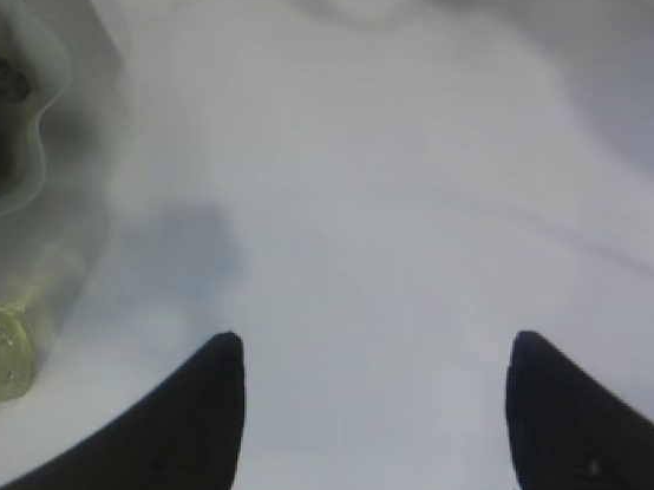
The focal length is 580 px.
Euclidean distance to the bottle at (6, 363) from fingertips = 30cm
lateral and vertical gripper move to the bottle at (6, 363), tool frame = left 21cm, down 12cm
